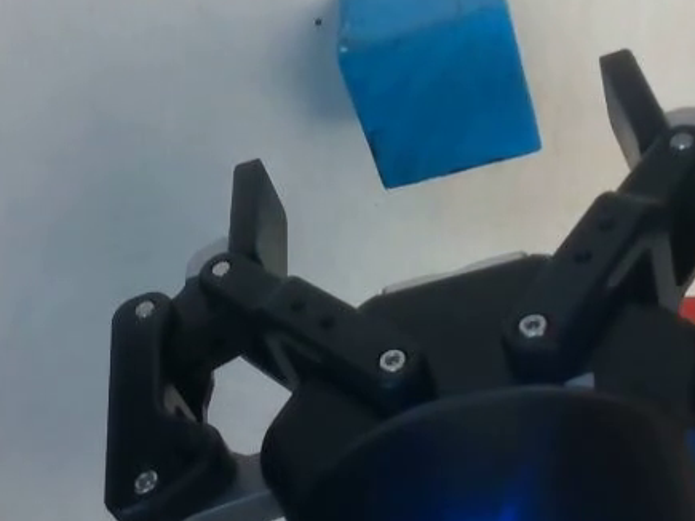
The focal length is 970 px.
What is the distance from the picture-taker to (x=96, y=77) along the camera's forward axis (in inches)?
13.22

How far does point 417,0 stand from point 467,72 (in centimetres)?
2.8

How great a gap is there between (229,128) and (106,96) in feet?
0.145

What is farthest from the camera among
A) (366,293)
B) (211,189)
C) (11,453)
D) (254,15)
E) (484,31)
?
(11,453)

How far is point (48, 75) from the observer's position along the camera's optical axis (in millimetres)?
336

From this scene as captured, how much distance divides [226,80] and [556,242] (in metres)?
0.139

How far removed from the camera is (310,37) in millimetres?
325

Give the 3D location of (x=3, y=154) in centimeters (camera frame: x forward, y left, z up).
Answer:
(35.5, 12.6, 3.9)

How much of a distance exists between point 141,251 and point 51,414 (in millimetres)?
108

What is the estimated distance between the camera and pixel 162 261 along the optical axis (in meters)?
0.383

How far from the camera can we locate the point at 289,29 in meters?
0.323

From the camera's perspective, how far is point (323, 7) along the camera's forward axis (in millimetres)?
318

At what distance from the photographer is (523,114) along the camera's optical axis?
0.932 ft

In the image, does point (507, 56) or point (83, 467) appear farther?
point (83, 467)

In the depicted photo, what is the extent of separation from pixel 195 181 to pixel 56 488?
0.197 meters

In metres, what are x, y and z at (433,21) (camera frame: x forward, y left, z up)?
(0.270, -0.024, 0.066)

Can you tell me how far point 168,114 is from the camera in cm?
34.4

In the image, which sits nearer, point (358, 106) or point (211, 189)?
point (358, 106)

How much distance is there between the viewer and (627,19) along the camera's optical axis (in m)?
0.320

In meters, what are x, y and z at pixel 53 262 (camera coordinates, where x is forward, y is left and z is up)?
(0.385, 0.117, -0.001)

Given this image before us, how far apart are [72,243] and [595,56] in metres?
0.206

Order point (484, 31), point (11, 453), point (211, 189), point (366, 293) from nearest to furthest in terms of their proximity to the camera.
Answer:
1. point (484, 31)
2. point (211, 189)
3. point (366, 293)
4. point (11, 453)

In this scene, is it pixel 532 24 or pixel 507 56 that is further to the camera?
pixel 532 24
